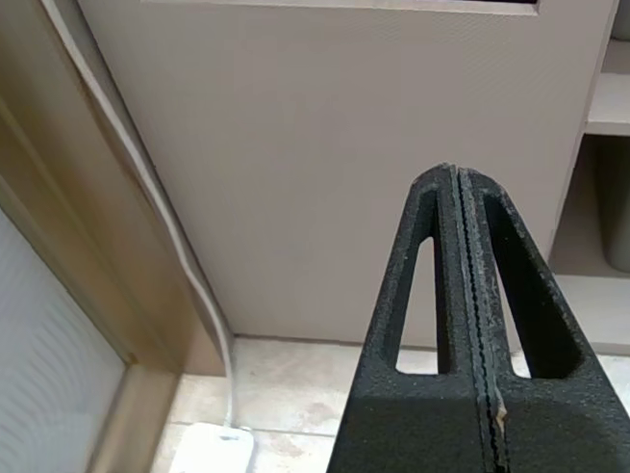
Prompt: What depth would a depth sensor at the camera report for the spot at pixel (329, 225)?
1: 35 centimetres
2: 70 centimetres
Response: 2

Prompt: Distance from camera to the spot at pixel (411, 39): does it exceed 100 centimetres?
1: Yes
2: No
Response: 2

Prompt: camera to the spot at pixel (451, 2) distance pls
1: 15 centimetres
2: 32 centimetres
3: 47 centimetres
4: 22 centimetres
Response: 3

